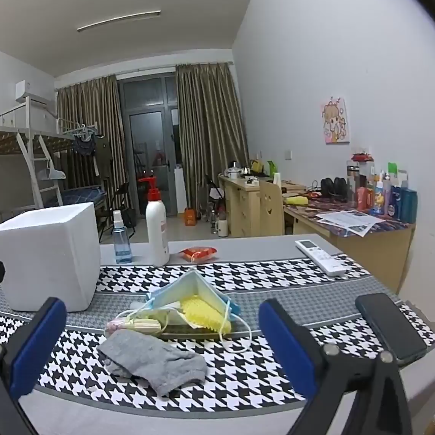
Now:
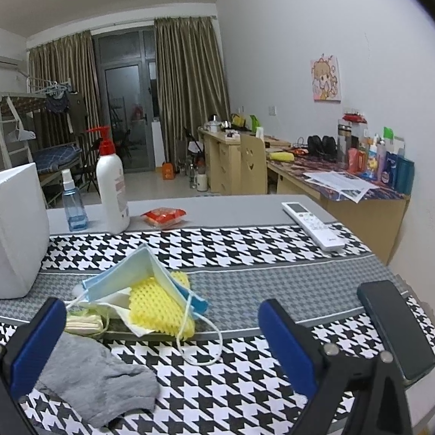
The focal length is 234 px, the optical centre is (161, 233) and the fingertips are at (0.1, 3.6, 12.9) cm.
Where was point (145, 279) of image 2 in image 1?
[191, 296]
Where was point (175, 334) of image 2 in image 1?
[217, 329]
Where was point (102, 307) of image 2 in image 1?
[163, 312]
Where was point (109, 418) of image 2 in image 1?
[171, 387]
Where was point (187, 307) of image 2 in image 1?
[226, 310]
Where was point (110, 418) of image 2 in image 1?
[171, 388]
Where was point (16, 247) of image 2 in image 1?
[82, 270]
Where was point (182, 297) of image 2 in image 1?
[223, 302]
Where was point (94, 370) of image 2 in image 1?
[159, 355]
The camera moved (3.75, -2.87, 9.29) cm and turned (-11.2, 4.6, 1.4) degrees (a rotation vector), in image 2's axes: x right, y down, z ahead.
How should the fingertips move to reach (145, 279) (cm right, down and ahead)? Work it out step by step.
Same point in image 1: (191, 296)
Lens distortion: small
Corrected for the turn = (191, 296) rotated by (11.2, -4.6, -1.4) degrees = (172, 248)
Disparity in y = 248 − 279 = -31 px
Pixels from centre = 248 − 233 = 15 px
Depth = (focal length × move down − pixels from centre × move ahead) / disparity = (234 × (-2.87) − 15 × 9.29) / (-31) = (-671.58 − 139.35) / (-31) = -810.93 / (-31) = 26.2 cm
Right of the camera = (x − centre x) × depth / focal length = (145 − 161) × 26.2 / 234 = -1.8 cm
Down from the camera = (y − centre y) × depth / focal length = (279 − 233) × 26.2 / 234 = 5.2 cm
Offset = (right, down, depth) − fingertips = (-1.8, 5.2, 26.2) − (0.1, 3.6, 12.9) = (-1.9, 1.6, 13.3) cm
If I closed now, would that point be between the fingertips? no
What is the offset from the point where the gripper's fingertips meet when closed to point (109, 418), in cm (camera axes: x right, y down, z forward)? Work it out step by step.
Same point in image 1: (171, 387)
Lens distortion: too large to triangulate
Depth ≈ 13.8 cm
Right of the camera ≈ -4.2 cm
Down from the camera ≈ 14.5 cm
Offset = (right, down, depth) − fingertips = (-4.2, 14.5, 13.8) − (0.1, 3.6, 12.9) = (-4.3, 10.9, 0.9) cm
If I closed now, would that point be between the fingertips? no
